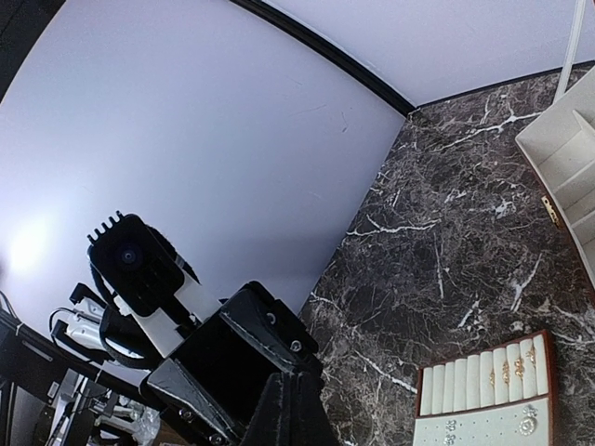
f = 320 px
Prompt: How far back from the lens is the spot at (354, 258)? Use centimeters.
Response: Close to 63.3 cm.

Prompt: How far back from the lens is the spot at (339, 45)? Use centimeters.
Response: Close to 68.2 cm.

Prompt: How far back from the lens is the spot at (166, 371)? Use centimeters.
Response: Close to 13.9 cm.

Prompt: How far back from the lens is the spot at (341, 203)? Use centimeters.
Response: Close to 76.5 cm.

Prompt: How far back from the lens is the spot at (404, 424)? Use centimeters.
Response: Close to 31.2 cm.

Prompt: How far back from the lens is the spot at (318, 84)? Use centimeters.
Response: Close to 72.4 cm.

